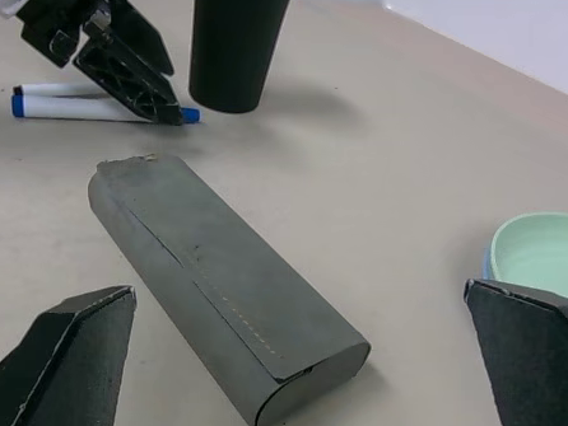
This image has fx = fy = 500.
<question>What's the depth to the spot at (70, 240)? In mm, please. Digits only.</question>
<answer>237</answer>
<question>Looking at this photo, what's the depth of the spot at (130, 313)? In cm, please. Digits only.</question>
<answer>10.1</answer>
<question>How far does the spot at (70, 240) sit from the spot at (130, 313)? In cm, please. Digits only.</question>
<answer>15.4</answer>
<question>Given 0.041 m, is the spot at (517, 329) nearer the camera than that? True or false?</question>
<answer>False</answer>
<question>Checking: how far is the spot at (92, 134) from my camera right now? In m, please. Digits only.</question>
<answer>0.327</answer>
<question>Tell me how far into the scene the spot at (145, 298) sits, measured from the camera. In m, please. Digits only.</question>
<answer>0.218</answer>
